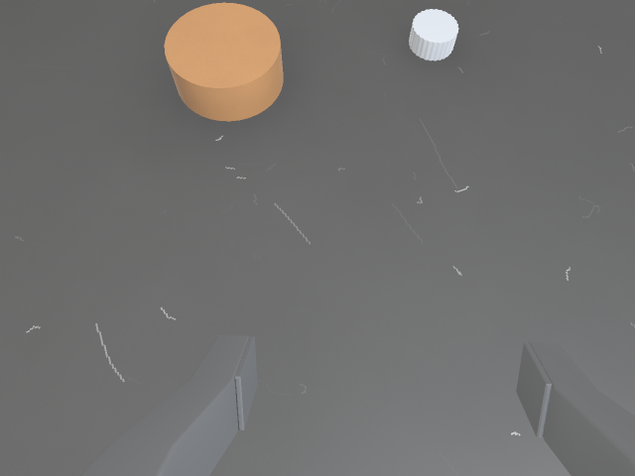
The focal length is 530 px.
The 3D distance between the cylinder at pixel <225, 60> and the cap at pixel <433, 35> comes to 3.8 inches.
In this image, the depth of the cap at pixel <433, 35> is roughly 9.4 inches.
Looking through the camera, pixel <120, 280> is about 7.9 inches away.
